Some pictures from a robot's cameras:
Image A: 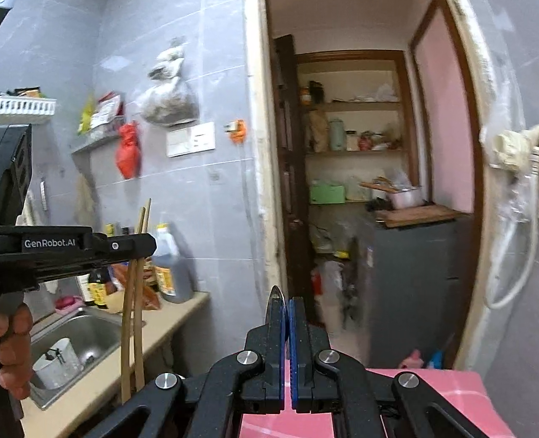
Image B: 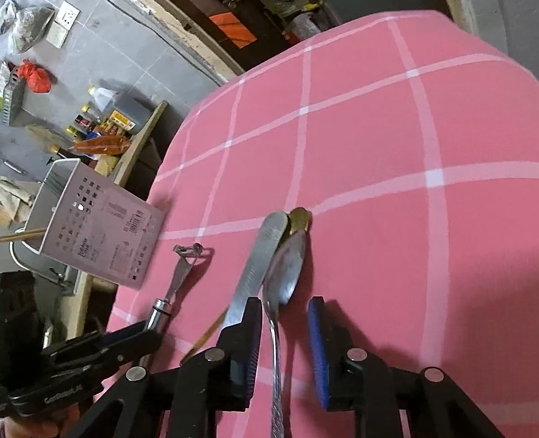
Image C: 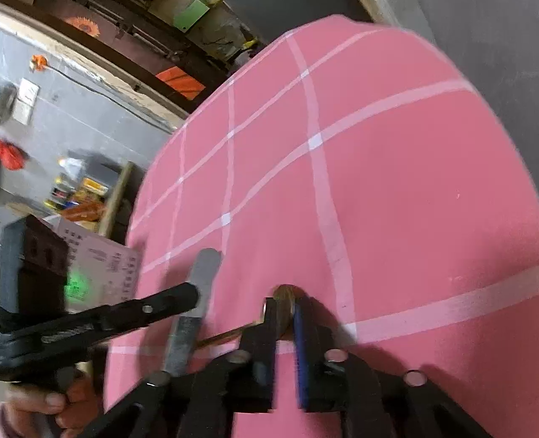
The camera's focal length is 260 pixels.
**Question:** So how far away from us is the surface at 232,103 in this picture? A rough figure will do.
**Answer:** Around 1 ft.

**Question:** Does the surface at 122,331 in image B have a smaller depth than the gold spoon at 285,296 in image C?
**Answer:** No.

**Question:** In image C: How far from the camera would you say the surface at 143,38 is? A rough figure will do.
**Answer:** Around 4 ft.

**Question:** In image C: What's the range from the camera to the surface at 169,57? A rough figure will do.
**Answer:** Around 4 ft.

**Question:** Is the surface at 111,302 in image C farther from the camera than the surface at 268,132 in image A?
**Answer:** No.

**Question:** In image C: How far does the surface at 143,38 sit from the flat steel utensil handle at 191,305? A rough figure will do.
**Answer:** Around 5 ft.

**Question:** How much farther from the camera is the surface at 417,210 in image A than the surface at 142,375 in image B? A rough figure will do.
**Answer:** 4 ft.

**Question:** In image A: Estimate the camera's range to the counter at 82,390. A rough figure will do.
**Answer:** Around 1 ft.

